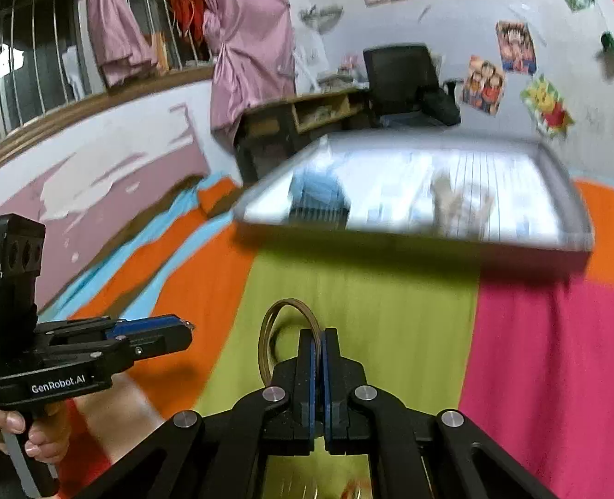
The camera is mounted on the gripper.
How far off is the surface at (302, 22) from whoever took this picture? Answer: The camera is 62.7 in from the surface at (302, 22).
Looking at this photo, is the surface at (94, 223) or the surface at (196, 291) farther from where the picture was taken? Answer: The surface at (94, 223) is further.
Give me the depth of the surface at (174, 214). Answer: Looks like 35.3 in.
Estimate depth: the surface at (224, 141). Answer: 48.7 in or so.
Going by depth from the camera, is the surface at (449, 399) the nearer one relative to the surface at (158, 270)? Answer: yes
